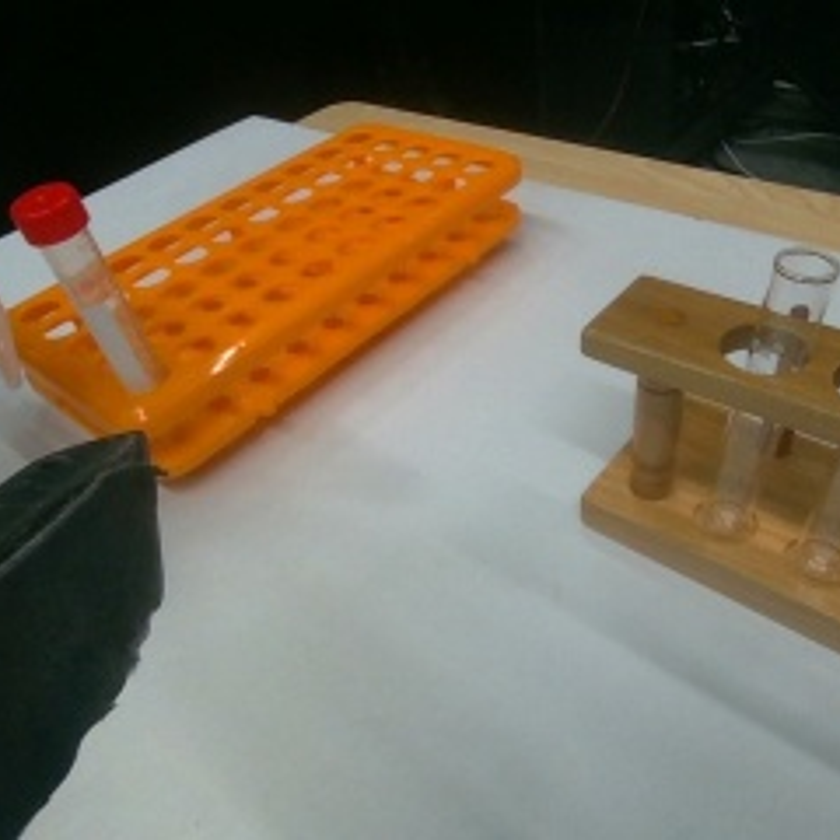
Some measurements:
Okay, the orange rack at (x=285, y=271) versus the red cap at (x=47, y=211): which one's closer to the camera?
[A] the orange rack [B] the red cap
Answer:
B
